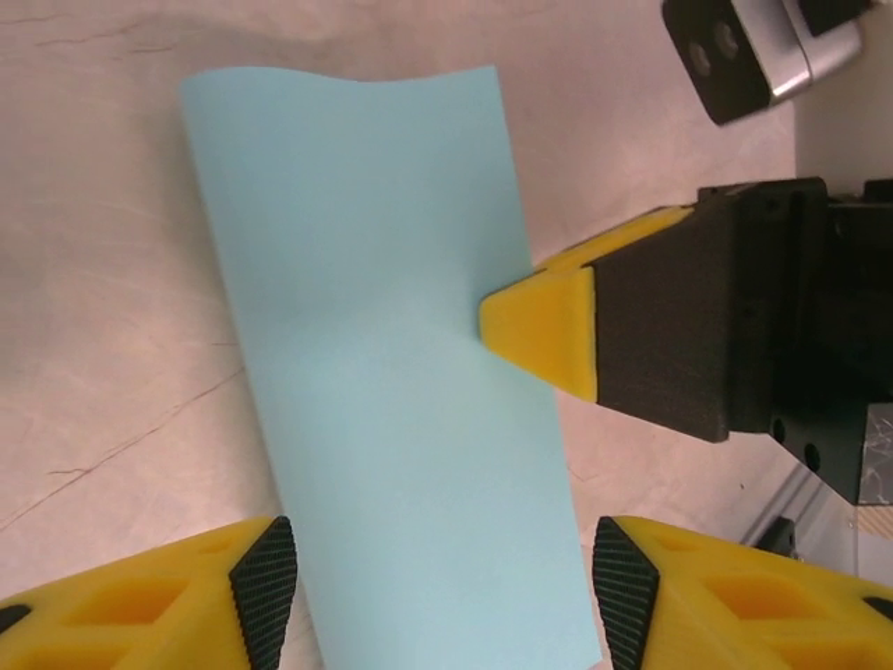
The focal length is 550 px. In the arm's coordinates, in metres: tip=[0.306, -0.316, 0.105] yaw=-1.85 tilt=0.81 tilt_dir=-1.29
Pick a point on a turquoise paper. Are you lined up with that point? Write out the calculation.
Turquoise paper: pixel (364, 205)
Where the gripper would land if lowered straight down: (258, 454)
Offset right in the picture ≈ 0.022 m
Offset up in the picture ≈ 0.068 m
Picture right, in the arm's axes = (cos(yaw), sin(yaw)) = (cos(-1.85), sin(-1.85)) = (-0.276, -0.961)
Picture up, in the arm's axes = (-sin(yaw), cos(yaw)) = (0.961, -0.276)
Move = offset right × picture right + offset up × picture up = 0.022 × (-0.276, -0.961) + 0.068 × (0.961, -0.276) = (0.059, -0.040) m
Goal = tip + move = (0.306, -0.316) + (0.059, -0.040) = (0.365, -0.356) m
Distance to move = √(0.059² + (-0.040)²) = 0.071 m
Lined up (within 0.02 m)? 0.071 ≥ 0.02, so no
